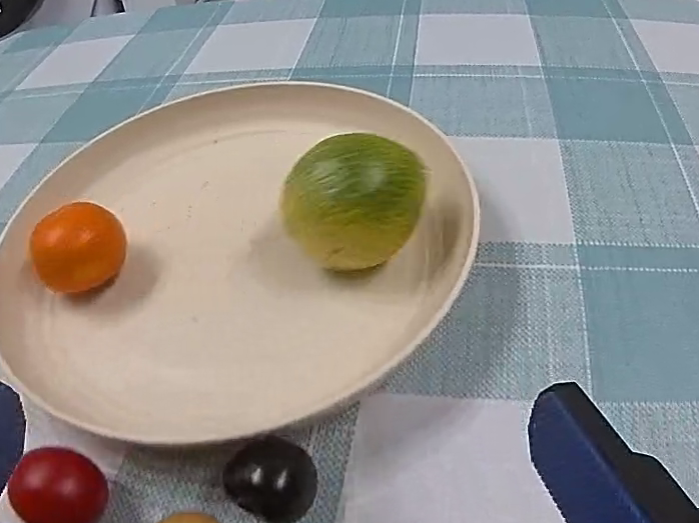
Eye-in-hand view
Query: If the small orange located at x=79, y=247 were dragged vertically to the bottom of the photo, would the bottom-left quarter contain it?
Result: yes
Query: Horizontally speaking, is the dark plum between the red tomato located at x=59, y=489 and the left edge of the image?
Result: no
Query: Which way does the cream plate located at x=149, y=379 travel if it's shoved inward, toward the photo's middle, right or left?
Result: right
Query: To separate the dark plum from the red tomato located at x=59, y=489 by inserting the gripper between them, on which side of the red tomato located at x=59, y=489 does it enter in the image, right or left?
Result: right
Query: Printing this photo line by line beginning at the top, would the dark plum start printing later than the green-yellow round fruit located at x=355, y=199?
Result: yes
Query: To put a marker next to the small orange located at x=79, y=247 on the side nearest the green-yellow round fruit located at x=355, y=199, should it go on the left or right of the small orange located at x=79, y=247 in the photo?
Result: right
